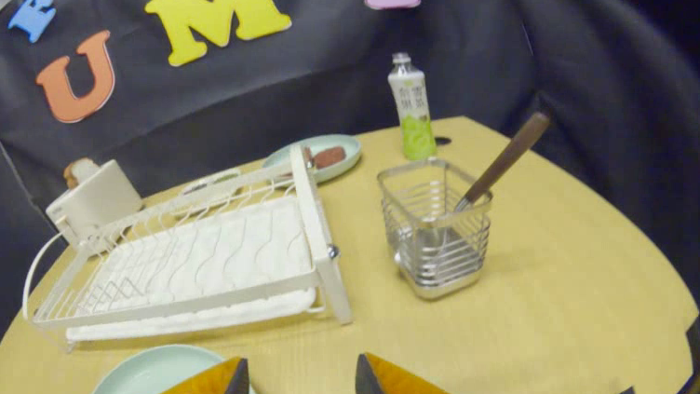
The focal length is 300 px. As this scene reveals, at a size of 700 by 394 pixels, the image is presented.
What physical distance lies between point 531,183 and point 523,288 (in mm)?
252

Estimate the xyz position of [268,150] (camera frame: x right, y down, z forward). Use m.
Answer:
(-0.226, -0.157, 0.828)

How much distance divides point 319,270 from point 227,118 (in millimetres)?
710

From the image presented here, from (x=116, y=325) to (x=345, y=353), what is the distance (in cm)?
27.2

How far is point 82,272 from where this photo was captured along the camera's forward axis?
39.6 centimetres

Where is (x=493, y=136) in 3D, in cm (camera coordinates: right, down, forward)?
(33.6, -17.1, 62.8)

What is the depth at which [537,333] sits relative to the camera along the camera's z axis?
190 millimetres

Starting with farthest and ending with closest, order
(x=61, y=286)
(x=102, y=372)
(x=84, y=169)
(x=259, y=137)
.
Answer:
(x=259, y=137) → (x=84, y=169) → (x=61, y=286) → (x=102, y=372)

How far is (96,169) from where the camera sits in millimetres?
511

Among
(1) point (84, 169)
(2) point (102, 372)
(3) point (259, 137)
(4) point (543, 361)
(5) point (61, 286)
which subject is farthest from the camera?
(3) point (259, 137)

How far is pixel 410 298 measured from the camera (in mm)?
256

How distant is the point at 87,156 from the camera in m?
0.671

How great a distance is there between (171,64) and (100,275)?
65.7 centimetres

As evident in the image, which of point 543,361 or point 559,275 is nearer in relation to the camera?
point 543,361

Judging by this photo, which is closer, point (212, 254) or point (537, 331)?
point (537, 331)

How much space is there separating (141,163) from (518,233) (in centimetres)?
94.7

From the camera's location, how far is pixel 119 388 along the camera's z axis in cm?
16.2

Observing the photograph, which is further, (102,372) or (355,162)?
(355,162)

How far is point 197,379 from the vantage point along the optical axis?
91mm

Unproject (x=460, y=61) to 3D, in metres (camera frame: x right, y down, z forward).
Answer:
(0.340, -0.470, 0.762)

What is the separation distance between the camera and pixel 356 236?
14.24 inches

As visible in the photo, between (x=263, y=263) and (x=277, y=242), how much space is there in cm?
4.3

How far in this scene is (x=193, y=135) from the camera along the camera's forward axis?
2.490 ft
